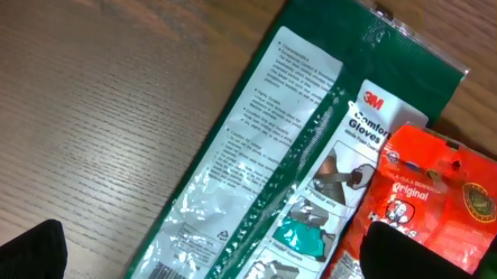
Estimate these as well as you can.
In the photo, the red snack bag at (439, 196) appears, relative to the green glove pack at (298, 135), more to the right.
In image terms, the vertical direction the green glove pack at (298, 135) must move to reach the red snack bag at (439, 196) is down.
